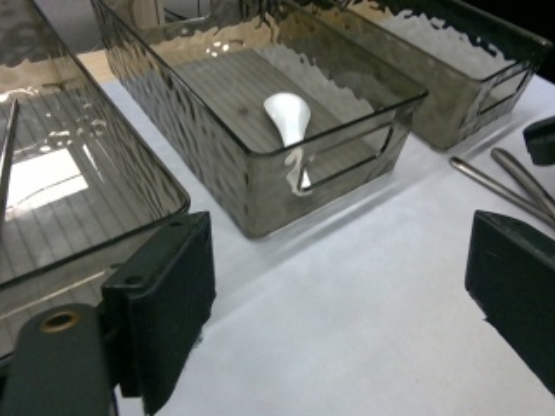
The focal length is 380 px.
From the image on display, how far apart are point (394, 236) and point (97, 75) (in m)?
0.315

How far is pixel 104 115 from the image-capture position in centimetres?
24.2

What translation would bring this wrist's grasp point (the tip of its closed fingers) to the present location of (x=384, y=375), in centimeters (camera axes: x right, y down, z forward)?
(3.9, 8.6, 9.2)

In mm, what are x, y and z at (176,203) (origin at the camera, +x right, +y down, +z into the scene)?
(-49, -2, 190)

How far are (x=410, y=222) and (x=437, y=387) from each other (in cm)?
12.0

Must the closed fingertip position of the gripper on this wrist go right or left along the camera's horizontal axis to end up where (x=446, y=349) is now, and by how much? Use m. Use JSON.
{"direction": "right", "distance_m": 0.081}

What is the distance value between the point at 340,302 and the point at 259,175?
9.4 cm

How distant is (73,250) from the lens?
24.0 cm

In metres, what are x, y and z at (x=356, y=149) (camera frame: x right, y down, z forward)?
(0.070, -0.051, 0.327)

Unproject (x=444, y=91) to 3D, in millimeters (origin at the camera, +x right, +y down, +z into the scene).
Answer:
(143, -100, 310)

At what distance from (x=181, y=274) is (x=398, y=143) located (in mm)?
246

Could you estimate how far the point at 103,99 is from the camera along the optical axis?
0.226 metres

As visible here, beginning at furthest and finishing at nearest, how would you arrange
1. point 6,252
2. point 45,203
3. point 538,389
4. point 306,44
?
point 306,44 → point 45,203 → point 6,252 → point 538,389

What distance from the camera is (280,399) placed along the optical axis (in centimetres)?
19.4

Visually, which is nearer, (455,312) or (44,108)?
(455,312)

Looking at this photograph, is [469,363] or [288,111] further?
[288,111]

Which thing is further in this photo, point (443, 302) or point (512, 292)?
point (443, 302)

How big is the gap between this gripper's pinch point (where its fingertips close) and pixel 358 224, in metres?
0.168

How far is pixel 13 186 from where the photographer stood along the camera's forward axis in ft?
0.883

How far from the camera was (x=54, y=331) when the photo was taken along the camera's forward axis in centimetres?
6.3

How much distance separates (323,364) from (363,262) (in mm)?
76

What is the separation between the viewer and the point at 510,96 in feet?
1.189

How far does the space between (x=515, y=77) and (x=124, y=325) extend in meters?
0.396

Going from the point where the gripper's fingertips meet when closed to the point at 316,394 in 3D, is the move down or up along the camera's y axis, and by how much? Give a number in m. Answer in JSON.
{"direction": "down", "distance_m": 0.091}

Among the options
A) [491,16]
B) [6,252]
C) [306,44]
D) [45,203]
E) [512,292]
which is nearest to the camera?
[512,292]

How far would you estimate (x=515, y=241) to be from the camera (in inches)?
3.04

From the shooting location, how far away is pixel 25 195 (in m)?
0.265
